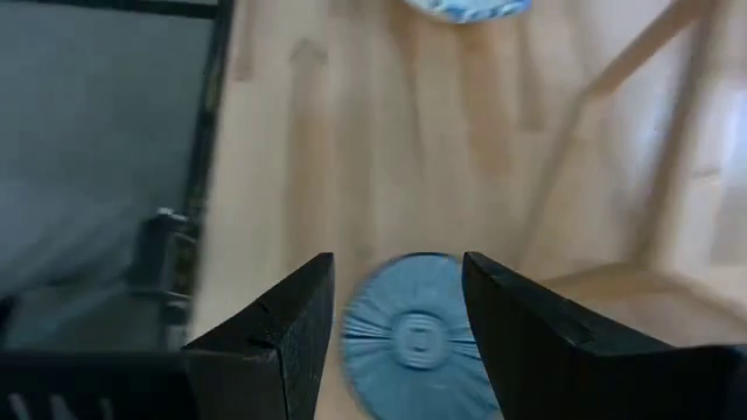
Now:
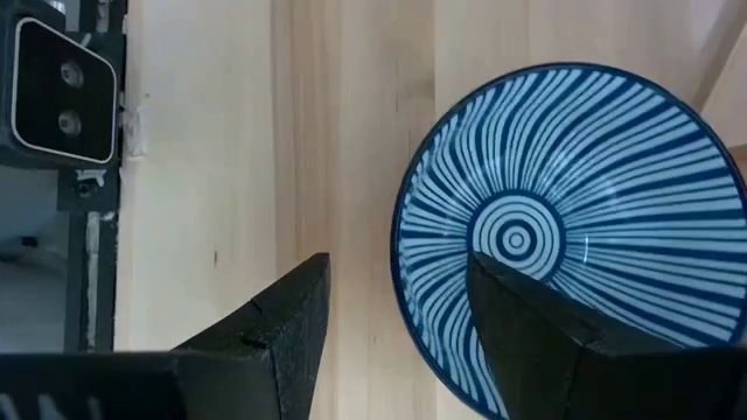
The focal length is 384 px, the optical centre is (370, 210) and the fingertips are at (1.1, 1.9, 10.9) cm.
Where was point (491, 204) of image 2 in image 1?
[403, 318]
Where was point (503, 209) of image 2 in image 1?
[410, 321]
